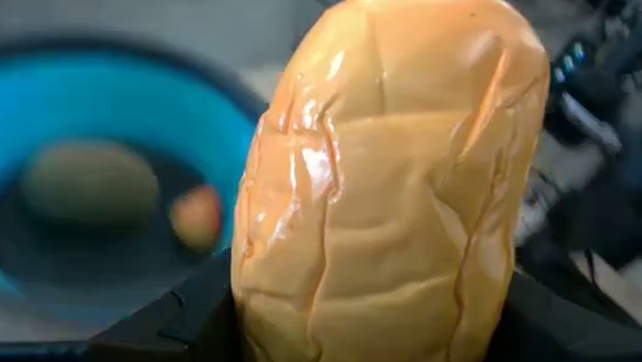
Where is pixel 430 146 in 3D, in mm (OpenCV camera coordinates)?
(16, -5, 61)

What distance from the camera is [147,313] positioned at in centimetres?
6.6

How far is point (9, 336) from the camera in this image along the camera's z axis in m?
0.20

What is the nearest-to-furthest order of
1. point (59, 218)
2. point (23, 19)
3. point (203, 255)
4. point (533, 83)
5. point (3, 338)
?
1. point (533, 83)
2. point (3, 338)
3. point (59, 218)
4. point (203, 255)
5. point (23, 19)

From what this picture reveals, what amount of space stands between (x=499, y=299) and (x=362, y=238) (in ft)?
0.09

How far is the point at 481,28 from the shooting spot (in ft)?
0.20

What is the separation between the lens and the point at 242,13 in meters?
2.58

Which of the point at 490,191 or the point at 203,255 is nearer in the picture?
the point at 490,191

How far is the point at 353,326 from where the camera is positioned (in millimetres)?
65

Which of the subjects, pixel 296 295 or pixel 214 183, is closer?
pixel 296 295

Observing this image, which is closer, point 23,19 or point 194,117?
point 194,117

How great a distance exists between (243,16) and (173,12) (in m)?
0.44

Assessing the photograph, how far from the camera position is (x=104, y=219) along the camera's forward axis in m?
0.24

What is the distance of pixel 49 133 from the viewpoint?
0.26 metres

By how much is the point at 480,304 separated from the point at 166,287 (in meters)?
0.22

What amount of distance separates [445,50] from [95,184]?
0.23 meters

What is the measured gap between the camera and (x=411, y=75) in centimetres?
6.1

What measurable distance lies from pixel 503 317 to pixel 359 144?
41 millimetres

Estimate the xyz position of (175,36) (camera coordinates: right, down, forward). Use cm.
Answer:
(-76.0, -75.2, 214.8)

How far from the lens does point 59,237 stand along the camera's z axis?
237mm

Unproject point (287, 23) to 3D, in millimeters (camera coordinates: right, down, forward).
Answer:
(-220, -1021, 2708)

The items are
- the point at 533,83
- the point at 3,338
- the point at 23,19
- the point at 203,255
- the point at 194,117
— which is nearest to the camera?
the point at 533,83

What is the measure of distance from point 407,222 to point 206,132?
0.25m
